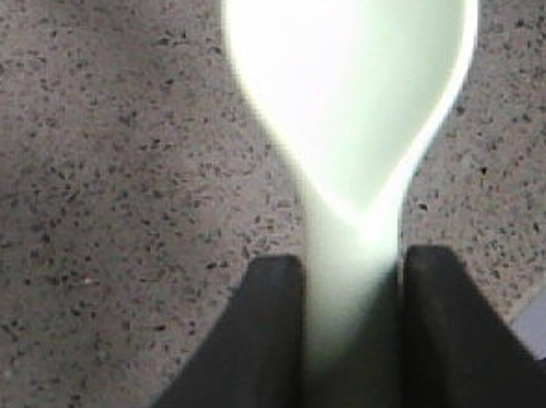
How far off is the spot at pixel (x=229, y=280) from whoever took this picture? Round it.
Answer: 0.27 m.
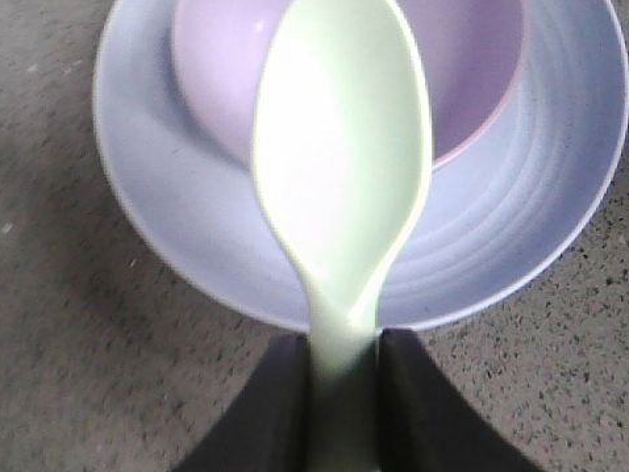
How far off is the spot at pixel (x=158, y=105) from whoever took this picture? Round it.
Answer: 0.29 m.
